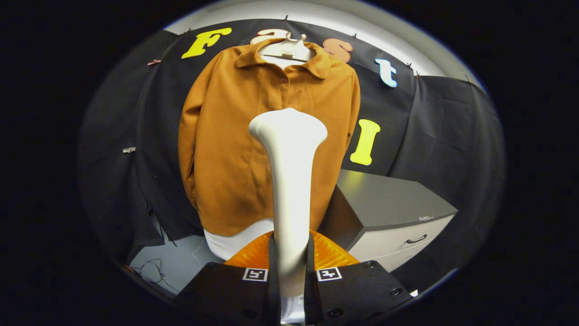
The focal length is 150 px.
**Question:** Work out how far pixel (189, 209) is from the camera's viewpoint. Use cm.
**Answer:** About 81.7 centimeters from the camera.

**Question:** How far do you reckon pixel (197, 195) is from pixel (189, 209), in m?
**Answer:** roughly 0.746 meters

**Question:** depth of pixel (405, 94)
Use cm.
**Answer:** Somewhere near 70.3 centimeters.

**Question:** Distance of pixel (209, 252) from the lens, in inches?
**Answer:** That's 40.9 inches.

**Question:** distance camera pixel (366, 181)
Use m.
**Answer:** 0.417 meters, roughly.

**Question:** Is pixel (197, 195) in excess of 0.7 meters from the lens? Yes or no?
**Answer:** no

